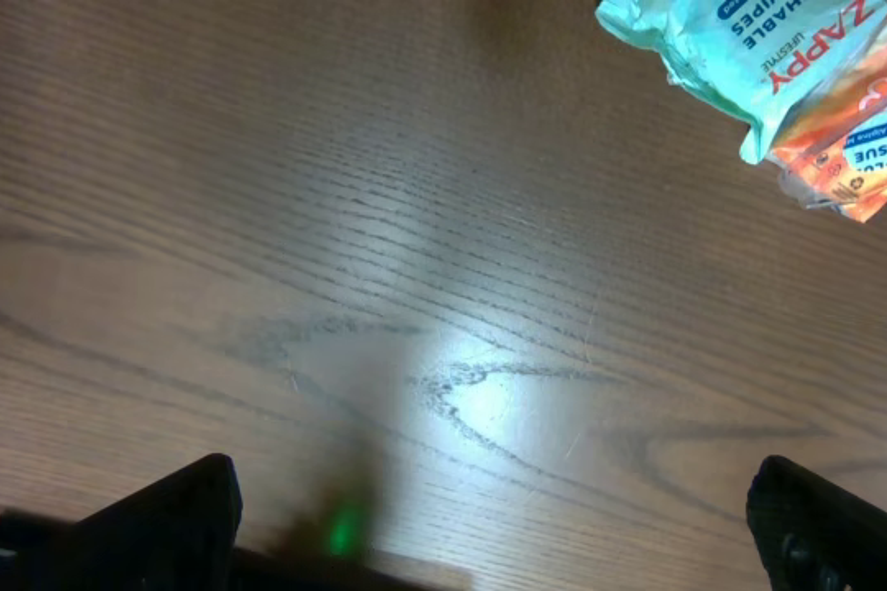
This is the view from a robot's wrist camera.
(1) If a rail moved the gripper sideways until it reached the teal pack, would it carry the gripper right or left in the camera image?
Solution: right
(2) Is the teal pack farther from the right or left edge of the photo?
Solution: left
